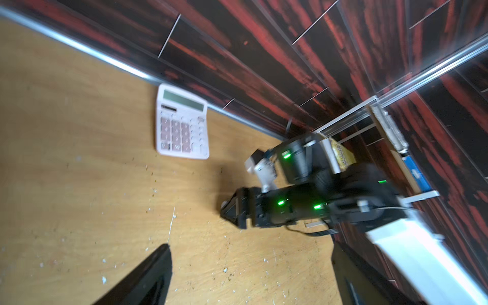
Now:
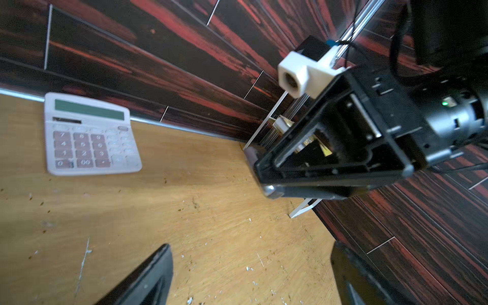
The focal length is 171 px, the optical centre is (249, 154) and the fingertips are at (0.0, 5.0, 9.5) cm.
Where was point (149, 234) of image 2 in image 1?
[207, 214]
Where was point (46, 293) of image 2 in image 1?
[154, 238]
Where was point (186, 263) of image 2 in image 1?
[226, 242]
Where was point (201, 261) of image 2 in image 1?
[236, 244]
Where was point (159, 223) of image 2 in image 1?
[214, 206]
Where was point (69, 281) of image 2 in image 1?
[164, 233]
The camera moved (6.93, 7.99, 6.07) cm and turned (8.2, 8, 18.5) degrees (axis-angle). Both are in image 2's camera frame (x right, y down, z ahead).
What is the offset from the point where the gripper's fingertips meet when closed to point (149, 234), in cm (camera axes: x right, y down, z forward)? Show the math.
In image 1: (207, 214)
Lens distortion: small
With the camera's turn undone = (207, 214) rotated by (-8.2, -8, -18.5) degrees = (205, 262)
Parallax in x = 205 - 149 = 56 px
Pixels from centre = 205 - 249 = -44 px
Depth = (focal length * move right - pixels from centre * move ahead) / parallax = (171 * 6.93 - (-44) * 6.07) / 56 = (1185.03 - (-267.08)) / 56 = 1452.11 / 56 = 25.9 cm
Right of the camera: about -15.2 cm
Down from the camera: about 11.4 cm
From the fingertips = (right, down, depth) - fingertips = (-15.2, 11.4, 25.9) - (0.0, 5.0, 9.5) = (-15.2, 6.4, 16.4) cm
Between the fingers? no
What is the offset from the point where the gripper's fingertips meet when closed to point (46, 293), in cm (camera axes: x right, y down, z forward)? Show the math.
In image 1: (154, 238)
Lens distortion: small
With the camera's turn undone = (154, 238) rotated by (-8.2, -8, -18.5) degrees = (152, 316)
Parallax in x = 152 - 46 = 106 px
Pixels from centre = 152 - 249 = -97 px
Depth = (focal length * move right - pixels from centre * move ahead) / parallax = (171 * 6.93 - (-97) * 6.07) / 106 = (1185.03 - (-588.79)) / 106 = 1773.82 / 106 = 16.7 cm
Right of the camera: about -19.9 cm
Down from the camera: about 12.7 cm
From the fingertips = (right, down, depth) - fingertips = (-19.9, 12.7, 16.7) - (0.0, 5.0, 9.5) = (-19.9, 7.7, 7.2) cm
Between the fingers? no
